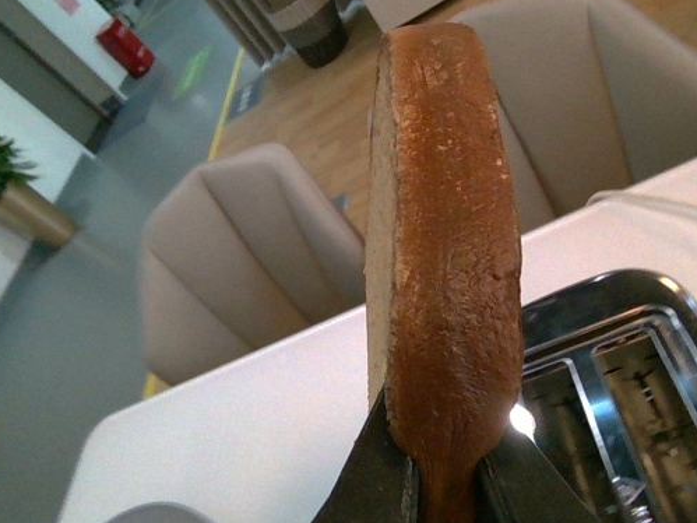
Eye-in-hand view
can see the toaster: 1
